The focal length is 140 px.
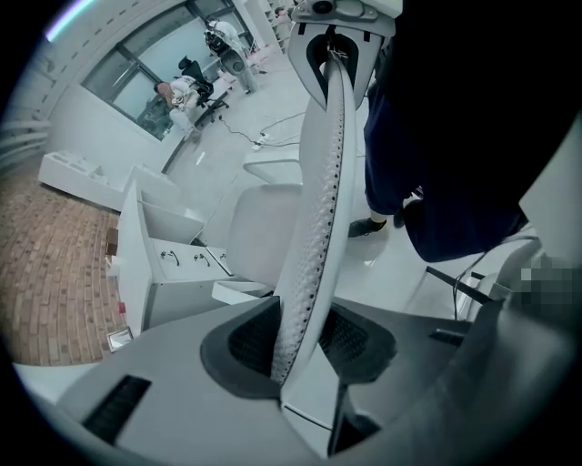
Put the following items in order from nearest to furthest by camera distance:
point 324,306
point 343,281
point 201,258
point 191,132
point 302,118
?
point 324,306 < point 201,258 < point 343,281 < point 302,118 < point 191,132

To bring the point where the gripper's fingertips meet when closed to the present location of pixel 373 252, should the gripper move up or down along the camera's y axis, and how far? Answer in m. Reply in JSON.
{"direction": "down", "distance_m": 0.083}

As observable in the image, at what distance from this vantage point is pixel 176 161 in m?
1.98

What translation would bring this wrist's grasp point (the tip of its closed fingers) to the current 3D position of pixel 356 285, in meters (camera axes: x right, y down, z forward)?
(0.379, 0.284, 0.661)

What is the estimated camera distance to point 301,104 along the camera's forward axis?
125.3 centimetres

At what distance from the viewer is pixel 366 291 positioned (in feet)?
2.44

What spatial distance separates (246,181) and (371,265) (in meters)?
1.23

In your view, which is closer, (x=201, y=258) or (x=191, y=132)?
(x=201, y=258)

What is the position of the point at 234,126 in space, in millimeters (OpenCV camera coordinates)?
(-837, -1465, 1562)

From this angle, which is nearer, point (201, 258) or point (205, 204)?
point (201, 258)

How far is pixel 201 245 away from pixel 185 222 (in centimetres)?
26.8

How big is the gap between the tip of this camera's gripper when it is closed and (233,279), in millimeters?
770

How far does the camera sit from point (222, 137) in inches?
62.23

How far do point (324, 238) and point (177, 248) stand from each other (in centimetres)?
85.1

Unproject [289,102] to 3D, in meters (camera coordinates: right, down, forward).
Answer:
(-0.054, -1.578, 1.326)

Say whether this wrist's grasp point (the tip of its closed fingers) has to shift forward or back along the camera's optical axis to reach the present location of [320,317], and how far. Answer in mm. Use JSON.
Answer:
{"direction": "back", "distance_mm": 44}

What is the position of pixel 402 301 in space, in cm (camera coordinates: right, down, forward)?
(66.6, 43.8, 66.0)

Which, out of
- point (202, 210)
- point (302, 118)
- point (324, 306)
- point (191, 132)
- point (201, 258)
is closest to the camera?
point (324, 306)

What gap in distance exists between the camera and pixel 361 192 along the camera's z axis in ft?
2.87

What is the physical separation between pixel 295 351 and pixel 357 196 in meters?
0.97

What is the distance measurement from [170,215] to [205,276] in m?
0.79

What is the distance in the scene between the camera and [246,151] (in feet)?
4.34

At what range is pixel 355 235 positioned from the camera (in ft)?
2.70

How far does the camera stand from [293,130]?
46.68 inches

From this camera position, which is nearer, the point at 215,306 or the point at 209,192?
the point at 215,306

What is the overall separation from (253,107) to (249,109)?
6.0 cm

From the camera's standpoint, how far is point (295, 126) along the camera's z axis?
118.9 centimetres
